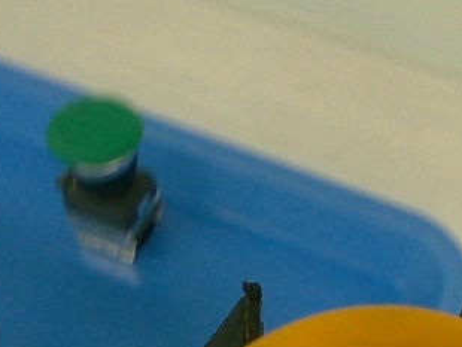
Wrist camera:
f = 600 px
Query: Would the green button at (x=93, y=130) make it through a 1 inch-wide passage?
Result: no
